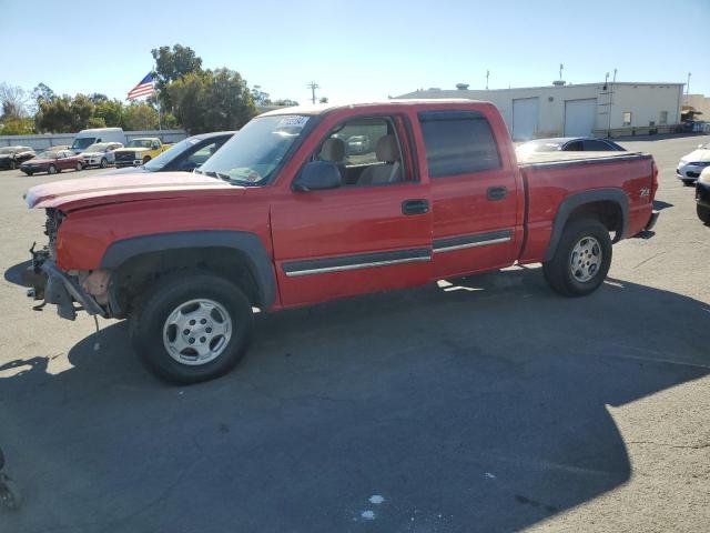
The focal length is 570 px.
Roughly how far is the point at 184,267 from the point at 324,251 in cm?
106

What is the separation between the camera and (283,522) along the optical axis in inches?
107

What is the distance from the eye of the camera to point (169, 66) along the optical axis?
238 ft

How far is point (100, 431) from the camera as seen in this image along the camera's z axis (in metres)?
3.61

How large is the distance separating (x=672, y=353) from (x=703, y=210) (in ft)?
17.8

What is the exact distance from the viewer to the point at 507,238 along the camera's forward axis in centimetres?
535

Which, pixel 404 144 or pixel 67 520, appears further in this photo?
pixel 404 144

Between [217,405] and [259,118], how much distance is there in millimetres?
2848

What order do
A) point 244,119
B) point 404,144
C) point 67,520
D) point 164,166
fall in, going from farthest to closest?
point 244,119, point 164,166, point 404,144, point 67,520

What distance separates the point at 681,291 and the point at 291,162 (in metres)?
4.68

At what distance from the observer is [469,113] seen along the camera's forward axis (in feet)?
17.3

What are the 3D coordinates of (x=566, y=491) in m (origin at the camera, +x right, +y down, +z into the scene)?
(1.09, 1.16, 2.92)

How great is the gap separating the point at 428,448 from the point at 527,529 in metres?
0.79

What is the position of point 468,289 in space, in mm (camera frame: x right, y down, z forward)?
(1312, 262, 6547)

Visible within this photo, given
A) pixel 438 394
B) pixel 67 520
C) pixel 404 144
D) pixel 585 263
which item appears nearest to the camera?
pixel 67 520

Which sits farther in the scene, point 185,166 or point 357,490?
point 185,166

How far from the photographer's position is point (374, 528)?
2.66 metres

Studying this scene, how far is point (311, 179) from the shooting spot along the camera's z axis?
4188 mm

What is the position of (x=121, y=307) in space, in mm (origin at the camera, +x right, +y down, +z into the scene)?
(-1719, 298, 4176)

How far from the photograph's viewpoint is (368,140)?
5457 millimetres

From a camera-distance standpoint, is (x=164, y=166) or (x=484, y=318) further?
(x=164, y=166)

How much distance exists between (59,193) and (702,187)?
9038mm

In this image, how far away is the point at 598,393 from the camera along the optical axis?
13.0ft
